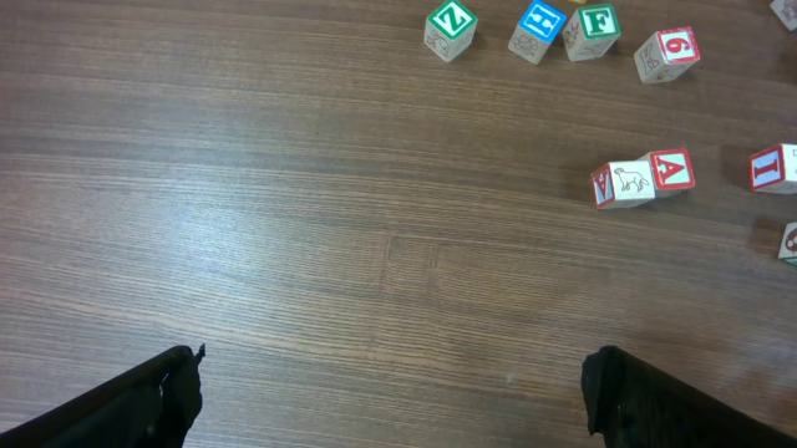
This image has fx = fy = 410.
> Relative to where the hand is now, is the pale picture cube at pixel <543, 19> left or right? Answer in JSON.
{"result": "right"}
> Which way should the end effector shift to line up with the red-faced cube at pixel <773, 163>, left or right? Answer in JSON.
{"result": "right"}
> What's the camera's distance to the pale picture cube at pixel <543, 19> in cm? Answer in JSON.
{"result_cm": 32.1}
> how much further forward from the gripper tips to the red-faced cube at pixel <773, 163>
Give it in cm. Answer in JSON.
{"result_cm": 22.3}
